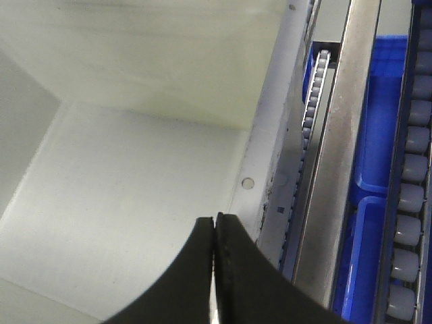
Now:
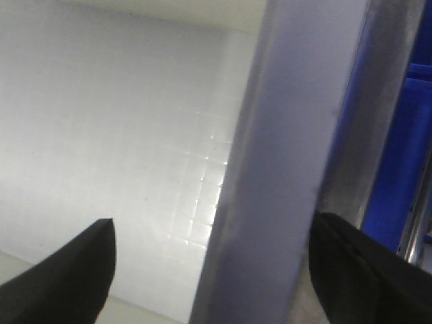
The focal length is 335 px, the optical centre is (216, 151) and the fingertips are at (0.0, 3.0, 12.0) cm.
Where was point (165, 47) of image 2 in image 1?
[196, 140]
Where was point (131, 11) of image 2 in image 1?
[177, 117]
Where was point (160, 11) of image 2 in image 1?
[197, 117]
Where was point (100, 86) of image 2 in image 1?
[148, 163]
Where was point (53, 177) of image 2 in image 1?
[100, 229]
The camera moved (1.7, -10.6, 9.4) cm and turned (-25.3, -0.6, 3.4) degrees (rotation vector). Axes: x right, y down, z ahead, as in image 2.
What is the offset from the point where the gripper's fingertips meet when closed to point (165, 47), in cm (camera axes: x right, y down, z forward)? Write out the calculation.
In image 1: (196, 140)
Lens distortion: small
Corrected for the turn = (196, 140) rotated by (25.3, 0.6, -3.4) degrees = (192, -20)
Disparity in y = -20 - 47 = -67 px
Pixels from centre = -20 - 151 = -171 px
Depth = (focal length · move down - pixels from centre · move ahead) / disparity = (335 · (-10.6) - (-171) · 9.4) / (-67) = (-3551 - (-1607.4)) / (-67) = -1943.6 / (-67) = 29.0 cm
Right of the camera = (x - centre x) · depth / focal length = (165 - 216) · 29.0 / 335 = -4.4 cm
Down from the camera = (y - centre y) · depth / focal length = (47 - 151) · 29.0 / 335 = -9.0 cm
Offset = (right, down, depth) - fingertips = (-4.4, -9.0, 29.0) - (0.0, 3.0, 12.0) = (-4.4, -12.0, 17.0) cm
Is that point where the fingertips would close? no
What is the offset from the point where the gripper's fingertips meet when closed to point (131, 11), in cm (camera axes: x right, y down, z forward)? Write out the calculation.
In image 1: (177, 117)
Lens distortion: small
Corrected for the turn = (177, 117) rotated by (25.3, 0.6, -3.4) degrees = (167, -48)
Disparity in y = -48 - 11 = -59 px
Pixels from centre = -48 - 151 = -199 px
Depth = (focal length · move down - pixels from centre · move ahead) / disparity = (335 · (-10.6) - (-199) · 9.4) / (-59) = (-3551 - (-1870.6)) / (-59) = -1680.4 / (-59) = 28.5 cm
Right of the camera = (x - centre x) · depth / focal length = (131 - 216) · 28.5 / 335 = -7.2 cm
Down from the camera = (y - centre y) · depth / focal length = (11 - 151) · 28.5 / 335 = -11.9 cm
Offset = (right, down, depth) - fingertips = (-7.2, -11.9, 28.5) - (0.0, 3.0, 12.0) = (-7.2, -14.9, 16.5) cm
Is that point where the fingertips would close? no
